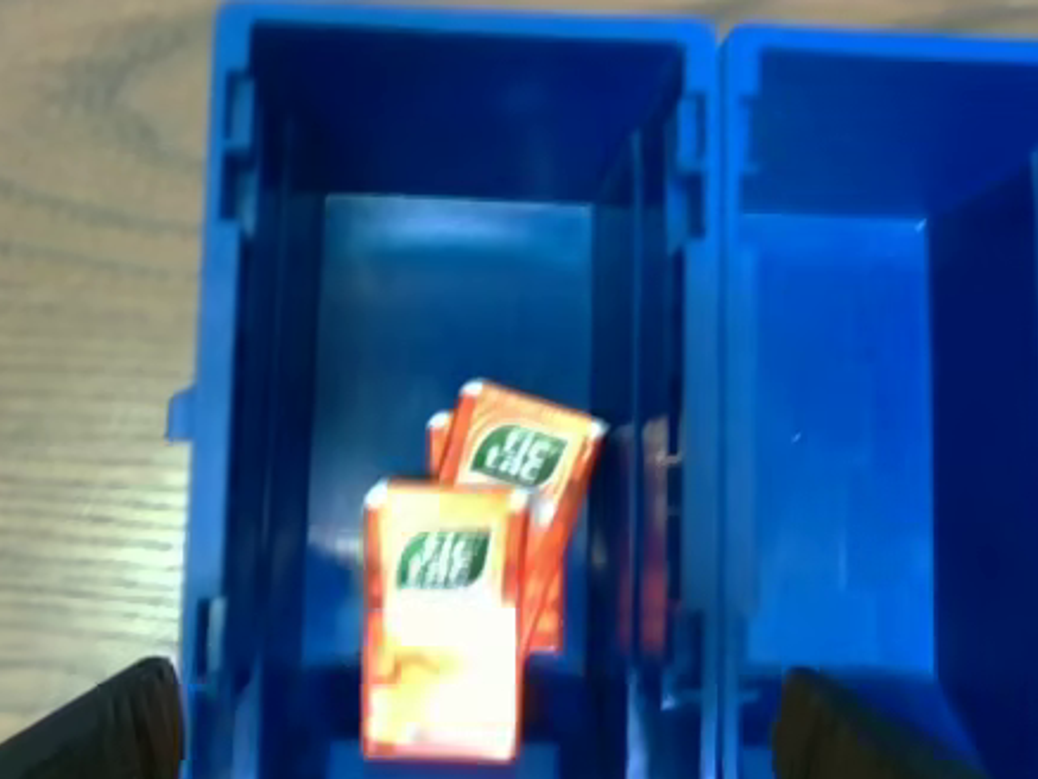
The orange box at pixel (442, 545) length? Measure in cm.
6.3

Can you estimate how wide the orange box at pixel (442, 545) actually is? Measure in cm.
3.4

